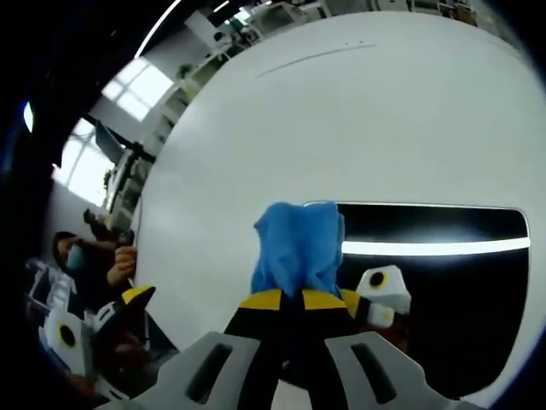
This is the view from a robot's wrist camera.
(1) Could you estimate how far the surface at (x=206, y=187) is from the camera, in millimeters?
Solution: 261 mm
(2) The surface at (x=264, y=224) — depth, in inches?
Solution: 5.0 in
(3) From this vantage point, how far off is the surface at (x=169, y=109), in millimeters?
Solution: 3188 mm
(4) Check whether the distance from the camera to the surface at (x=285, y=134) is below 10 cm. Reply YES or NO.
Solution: NO
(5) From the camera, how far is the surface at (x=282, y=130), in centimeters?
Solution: 22.3 cm
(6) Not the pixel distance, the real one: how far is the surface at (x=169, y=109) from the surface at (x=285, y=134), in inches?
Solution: 182.1 in
